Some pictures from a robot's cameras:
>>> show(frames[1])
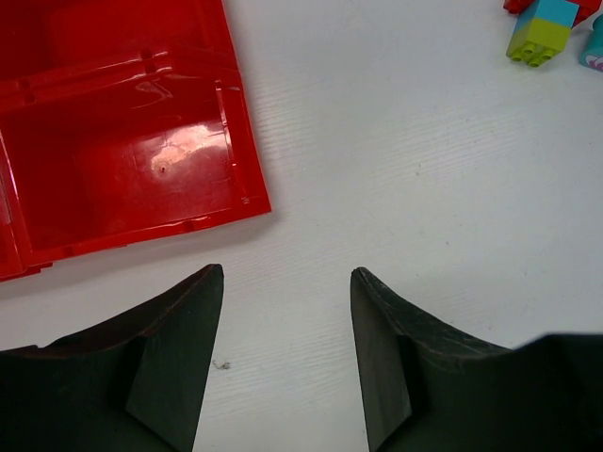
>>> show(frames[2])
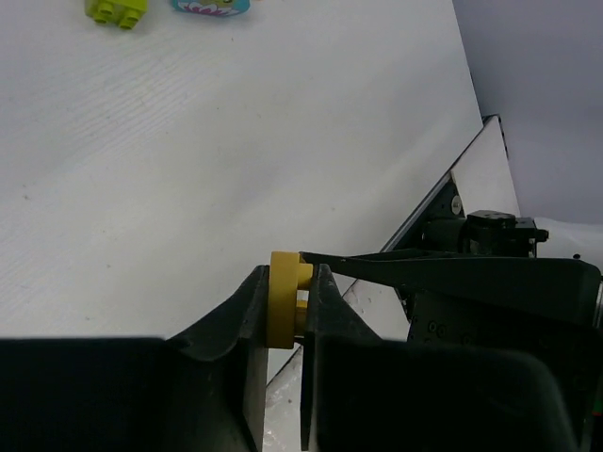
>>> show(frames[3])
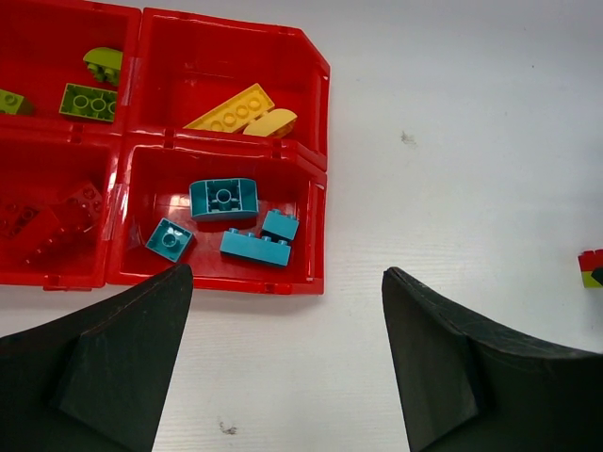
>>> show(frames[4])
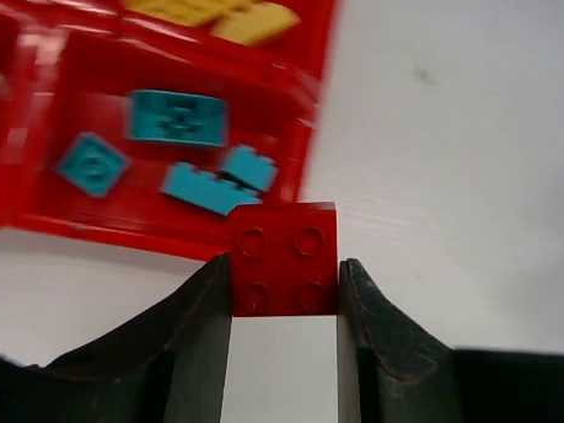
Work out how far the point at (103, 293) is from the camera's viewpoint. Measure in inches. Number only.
13.5

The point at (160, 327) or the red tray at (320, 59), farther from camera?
red tray at (320, 59)

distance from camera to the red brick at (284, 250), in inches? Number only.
5.4

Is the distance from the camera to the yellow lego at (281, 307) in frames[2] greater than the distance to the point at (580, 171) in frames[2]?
No

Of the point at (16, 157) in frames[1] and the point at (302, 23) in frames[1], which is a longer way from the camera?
point at (302, 23) in frames[1]

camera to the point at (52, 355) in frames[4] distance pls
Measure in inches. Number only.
13.1

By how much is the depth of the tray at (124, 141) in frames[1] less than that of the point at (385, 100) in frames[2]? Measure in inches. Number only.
5.0

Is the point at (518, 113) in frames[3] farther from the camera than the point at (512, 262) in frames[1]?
Yes

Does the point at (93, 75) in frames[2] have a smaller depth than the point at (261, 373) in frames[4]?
Yes

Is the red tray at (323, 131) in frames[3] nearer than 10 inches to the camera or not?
No

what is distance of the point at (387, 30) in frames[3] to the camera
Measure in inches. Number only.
17.4

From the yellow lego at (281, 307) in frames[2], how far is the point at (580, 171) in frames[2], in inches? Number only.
27.8

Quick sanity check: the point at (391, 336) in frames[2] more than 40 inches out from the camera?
No

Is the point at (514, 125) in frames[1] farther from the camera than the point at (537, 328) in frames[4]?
No

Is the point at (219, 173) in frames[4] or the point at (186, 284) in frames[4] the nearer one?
point at (186, 284) in frames[4]

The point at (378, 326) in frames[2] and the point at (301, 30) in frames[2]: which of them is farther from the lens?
point at (378, 326) in frames[2]

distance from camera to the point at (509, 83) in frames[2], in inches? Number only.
23.7

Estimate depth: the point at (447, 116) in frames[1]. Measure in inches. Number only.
12.8

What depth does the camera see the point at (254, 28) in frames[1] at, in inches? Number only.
12.7

